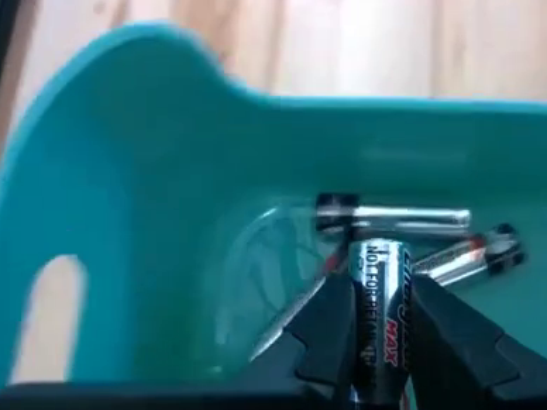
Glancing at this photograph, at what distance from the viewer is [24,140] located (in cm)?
9.1

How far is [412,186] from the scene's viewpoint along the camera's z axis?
139 mm

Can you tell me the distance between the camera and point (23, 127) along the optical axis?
9.1cm

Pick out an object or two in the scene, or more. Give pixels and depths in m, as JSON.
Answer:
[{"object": "silvery battery", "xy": [377, 299], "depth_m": 0.088}]

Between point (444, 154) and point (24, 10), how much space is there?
180mm

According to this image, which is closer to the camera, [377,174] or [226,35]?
[377,174]

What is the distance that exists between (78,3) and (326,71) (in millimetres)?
107

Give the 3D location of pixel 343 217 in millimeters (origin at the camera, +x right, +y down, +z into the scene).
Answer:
(22, 4, 141)

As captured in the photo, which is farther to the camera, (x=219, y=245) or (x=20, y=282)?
(x=219, y=245)

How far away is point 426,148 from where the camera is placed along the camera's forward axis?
0.124 meters

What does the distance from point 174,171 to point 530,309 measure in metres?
0.113

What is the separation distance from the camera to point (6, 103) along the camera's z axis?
0.193 meters

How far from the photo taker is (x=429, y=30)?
0.545 ft

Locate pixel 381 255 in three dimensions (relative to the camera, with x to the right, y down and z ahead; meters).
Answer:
(0.022, 0.011, 0.092)

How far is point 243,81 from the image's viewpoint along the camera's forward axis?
0.576 feet

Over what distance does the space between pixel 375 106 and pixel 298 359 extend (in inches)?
2.64

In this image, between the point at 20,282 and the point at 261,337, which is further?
the point at 261,337

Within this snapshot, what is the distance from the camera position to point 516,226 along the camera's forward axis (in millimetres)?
137
